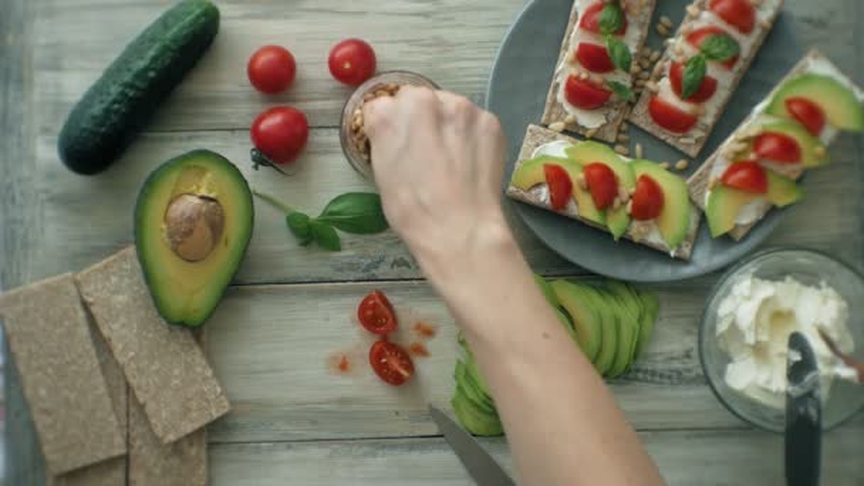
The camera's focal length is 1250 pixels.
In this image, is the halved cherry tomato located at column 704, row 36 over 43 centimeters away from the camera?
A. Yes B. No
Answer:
A.
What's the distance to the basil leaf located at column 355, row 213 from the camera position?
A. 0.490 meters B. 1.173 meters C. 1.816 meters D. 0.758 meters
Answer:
D.
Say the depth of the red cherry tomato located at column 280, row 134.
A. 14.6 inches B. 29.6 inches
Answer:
B.
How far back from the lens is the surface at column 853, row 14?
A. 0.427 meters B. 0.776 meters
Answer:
B.
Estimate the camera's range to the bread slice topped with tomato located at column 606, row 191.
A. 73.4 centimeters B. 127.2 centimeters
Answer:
A.
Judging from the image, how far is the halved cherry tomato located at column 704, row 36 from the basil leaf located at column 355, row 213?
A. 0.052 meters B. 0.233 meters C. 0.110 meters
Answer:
B.
